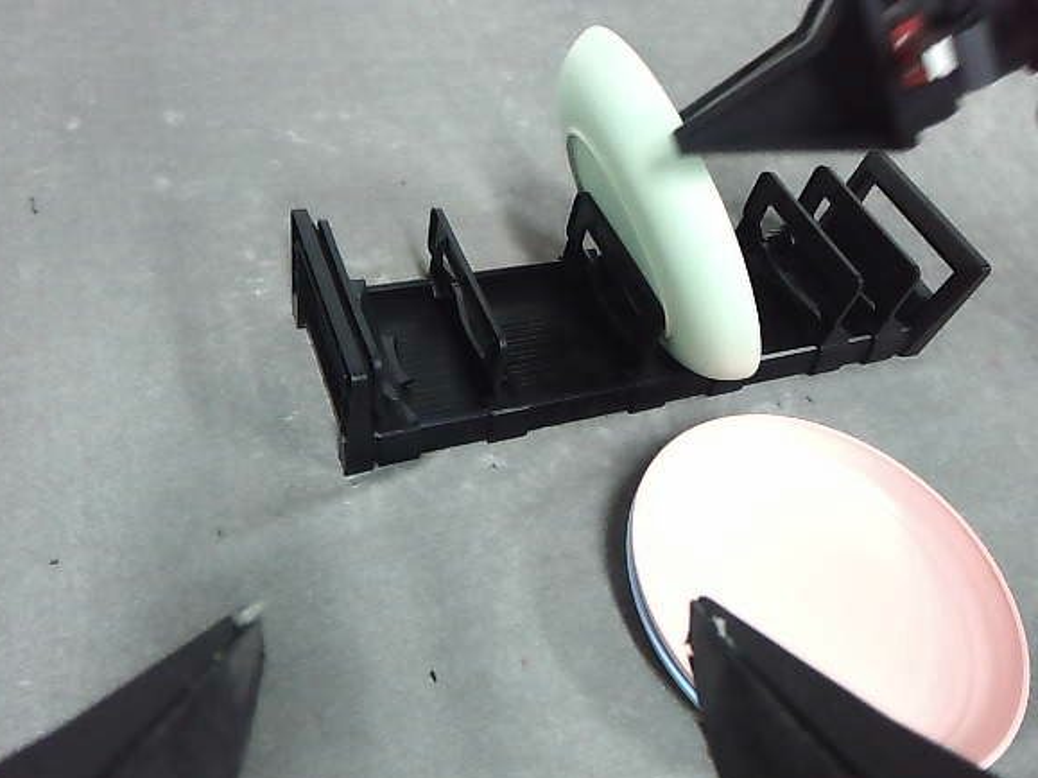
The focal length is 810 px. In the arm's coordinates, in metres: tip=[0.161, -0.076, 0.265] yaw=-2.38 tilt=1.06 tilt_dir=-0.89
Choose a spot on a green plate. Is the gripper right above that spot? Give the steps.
Green plate: at (653, 199)
Where the gripper would land: below the image
Offset right in the image: about 0.088 m
Offset up in the image: about 0.244 m
Image right, in the arm's axes = (cos(yaw), sin(yaw)) = (cos(-2.38), sin(-2.38)) = (-0.724, -0.690)
Image up, in the arm's axes = (-sin(yaw), cos(yaw)) = (0.690, -0.724)
Move = offset right * image right + offset up * image up = 0.088 * (-0.724, -0.690) + 0.244 * (0.690, -0.724) = (0.105, -0.237) m
New position = tip + move = (0.161, -0.076) + (0.105, -0.237) = (0.266, -0.313) m
Distance to move = sqrt(0.105^2 + (-0.237)^2) = 0.259 m
Lined up (within 0.02 m)? 0.259 >= 0.02, so no
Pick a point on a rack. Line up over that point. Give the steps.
Rack: at (483, 343)
Where the gripper would land: below the image
Offset right in the image: about 0.028 m
Offset up in the image: about 0.250 m
Image right, in the arm's axes = (cos(yaw), sin(yaw)) = (cos(-2.38), sin(-2.38)) = (-0.724, -0.690)
Image up, in the arm's axes = (-sin(yaw), cos(yaw)) = (0.690, -0.724)
Move = offset right * image right + offset up * image up = 0.028 * (-0.724, -0.690) + 0.250 * (0.690, -0.724) = (0.152, -0.200) m
New position = tip + move = (0.161, -0.076) + (0.152, -0.200) = (0.313, -0.276) m
Distance to move = sqrt(0.152^2 + (-0.200)^2) = 0.251 m
Lined up before moving (within 0.02 m)? 0.251 >= 0.02, so no
